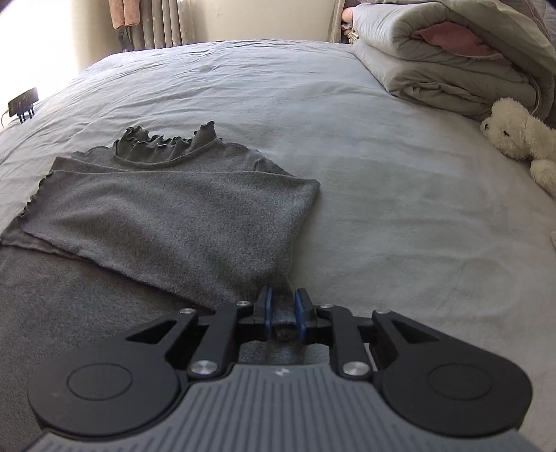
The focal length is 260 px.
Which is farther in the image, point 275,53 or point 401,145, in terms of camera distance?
point 275,53

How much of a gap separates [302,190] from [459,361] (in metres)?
0.189

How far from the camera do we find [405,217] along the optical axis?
0.213m

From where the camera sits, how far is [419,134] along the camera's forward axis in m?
0.324

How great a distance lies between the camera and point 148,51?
107.6 centimetres

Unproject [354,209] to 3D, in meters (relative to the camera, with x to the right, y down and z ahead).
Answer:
(0.065, -0.019, 0.219)

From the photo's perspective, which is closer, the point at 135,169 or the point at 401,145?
the point at 135,169

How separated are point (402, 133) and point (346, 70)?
399 mm

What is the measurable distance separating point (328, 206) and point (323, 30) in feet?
7.289

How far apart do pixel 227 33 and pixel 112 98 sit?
6.346ft

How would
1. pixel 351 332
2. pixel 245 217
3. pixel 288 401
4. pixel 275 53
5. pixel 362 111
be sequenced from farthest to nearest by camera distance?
pixel 275 53 > pixel 362 111 > pixel 245 217 > pixel 351 332 > pixel 288 401

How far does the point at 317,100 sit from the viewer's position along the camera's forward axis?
0.391 meters

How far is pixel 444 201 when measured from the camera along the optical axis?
229mm

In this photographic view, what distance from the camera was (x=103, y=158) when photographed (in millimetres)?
270

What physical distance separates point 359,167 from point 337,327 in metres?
0.214

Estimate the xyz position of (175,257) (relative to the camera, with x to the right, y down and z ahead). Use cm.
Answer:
(-7.1, 1.8, 16.5)

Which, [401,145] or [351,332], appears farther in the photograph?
[401,145]

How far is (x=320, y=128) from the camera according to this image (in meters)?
0.316

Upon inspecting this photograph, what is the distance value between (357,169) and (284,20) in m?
2.203

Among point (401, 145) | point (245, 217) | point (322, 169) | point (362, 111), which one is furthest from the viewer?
point (362, 111)

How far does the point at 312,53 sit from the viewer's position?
75.2cm

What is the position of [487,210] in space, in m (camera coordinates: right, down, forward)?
(0.235, -0.023, 0.223)

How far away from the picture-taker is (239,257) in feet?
0.559
